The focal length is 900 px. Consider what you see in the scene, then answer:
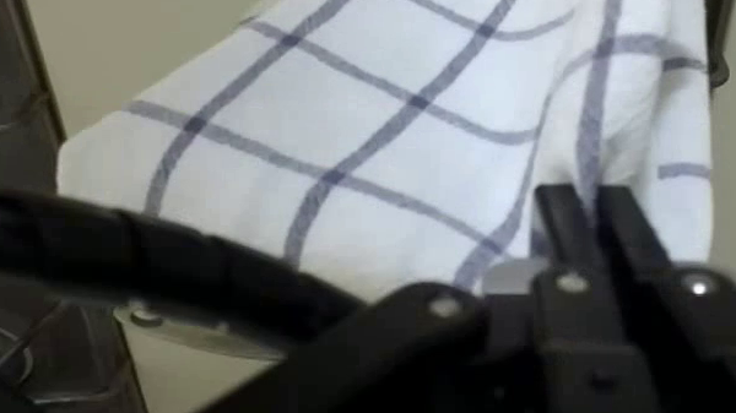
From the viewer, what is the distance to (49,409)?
2.142ft

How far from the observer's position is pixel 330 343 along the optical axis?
0.370 ft

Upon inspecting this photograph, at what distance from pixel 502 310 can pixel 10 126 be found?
0.445 meters

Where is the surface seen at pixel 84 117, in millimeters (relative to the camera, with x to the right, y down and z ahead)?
(-161, -52, 522)

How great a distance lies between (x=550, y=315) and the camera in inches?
4.70

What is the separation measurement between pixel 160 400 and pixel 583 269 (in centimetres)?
58.3

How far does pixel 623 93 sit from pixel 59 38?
0.394m

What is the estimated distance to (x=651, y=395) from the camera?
0.096 m

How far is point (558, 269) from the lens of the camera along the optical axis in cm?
13.2

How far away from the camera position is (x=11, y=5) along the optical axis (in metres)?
0.473

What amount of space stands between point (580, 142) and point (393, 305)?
0.196ft

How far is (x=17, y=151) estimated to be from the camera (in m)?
0.521

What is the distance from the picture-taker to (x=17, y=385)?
24.74 inches

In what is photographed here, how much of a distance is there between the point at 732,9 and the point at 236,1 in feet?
0.922

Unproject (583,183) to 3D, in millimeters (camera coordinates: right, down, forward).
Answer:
(39, -4, 161)

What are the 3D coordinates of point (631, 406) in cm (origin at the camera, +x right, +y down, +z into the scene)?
(2.8, 2.1, 9.4)

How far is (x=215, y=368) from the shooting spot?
2.138 ft
